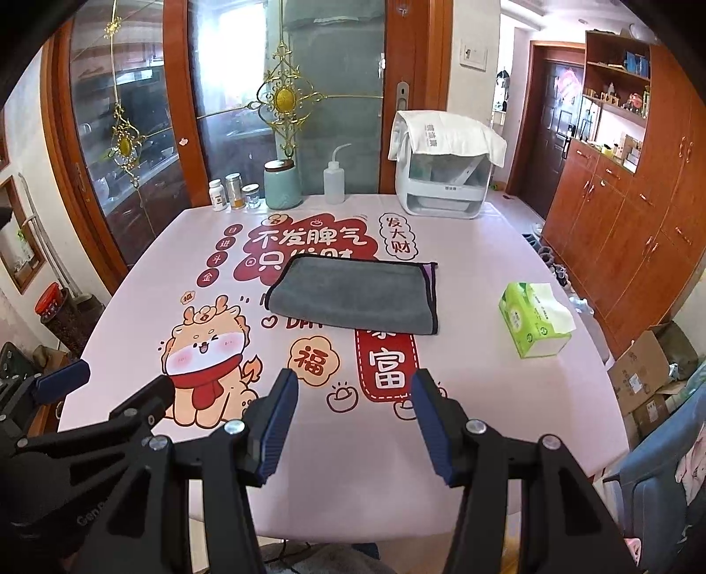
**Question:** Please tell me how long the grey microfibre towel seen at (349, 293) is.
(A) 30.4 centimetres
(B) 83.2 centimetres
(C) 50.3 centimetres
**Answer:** (A)

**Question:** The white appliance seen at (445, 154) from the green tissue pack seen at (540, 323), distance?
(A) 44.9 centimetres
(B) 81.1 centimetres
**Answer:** (A)

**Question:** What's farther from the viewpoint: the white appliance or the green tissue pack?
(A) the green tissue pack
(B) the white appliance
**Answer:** (B)

